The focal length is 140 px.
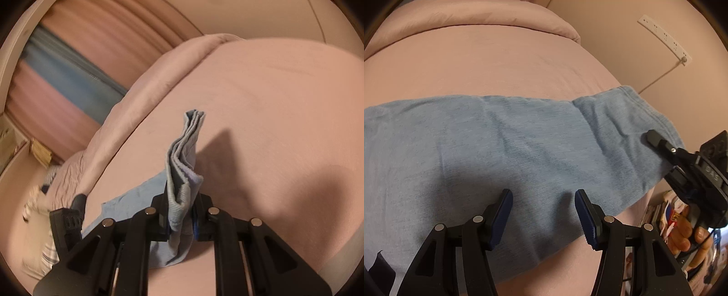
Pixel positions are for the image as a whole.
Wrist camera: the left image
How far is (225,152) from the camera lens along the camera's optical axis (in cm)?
19.7

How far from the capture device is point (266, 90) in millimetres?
187

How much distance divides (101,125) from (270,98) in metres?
1.554

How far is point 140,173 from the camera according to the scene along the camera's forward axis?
0.352 metres

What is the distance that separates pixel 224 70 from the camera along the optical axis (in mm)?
327

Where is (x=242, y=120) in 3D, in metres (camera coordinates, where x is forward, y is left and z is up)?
(0.205, -0.096, 0.047)

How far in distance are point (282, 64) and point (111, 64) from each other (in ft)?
4.367

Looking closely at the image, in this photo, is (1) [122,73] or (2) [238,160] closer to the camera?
(2) [238,160]

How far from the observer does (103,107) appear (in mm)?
1221

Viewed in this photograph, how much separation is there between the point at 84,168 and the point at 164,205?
1.254 metres

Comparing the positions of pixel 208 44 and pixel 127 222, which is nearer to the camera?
pixel 127 222

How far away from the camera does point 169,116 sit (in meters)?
0.421

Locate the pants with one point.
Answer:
(182,159)

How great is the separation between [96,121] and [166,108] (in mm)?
1203

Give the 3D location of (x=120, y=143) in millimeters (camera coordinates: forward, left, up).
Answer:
(606, 287, 26)

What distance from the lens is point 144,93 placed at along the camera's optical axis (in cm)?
55.8

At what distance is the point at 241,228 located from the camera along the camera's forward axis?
6.7 centimetres

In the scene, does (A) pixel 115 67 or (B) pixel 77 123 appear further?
(B) pixel 77 123
